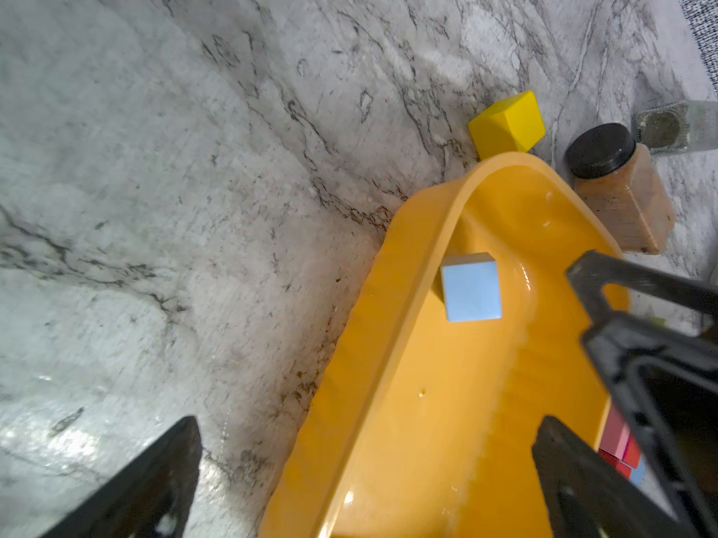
Q: Which of the gripper's sides, right or left, faces the yellow cube at 508,126 from the wrist camera's view?
A: Right
Q: During a left-to-right gripper sweep in the camera's view, is the black lid at 602,149 reached after or before the gripper's present spot?
A: After
Q: In normalised coordinates running from -1 at the left edge to +1 at the right edge, is the black lid at 602,149's horizontal coordinate negative or positive?
A: Positive
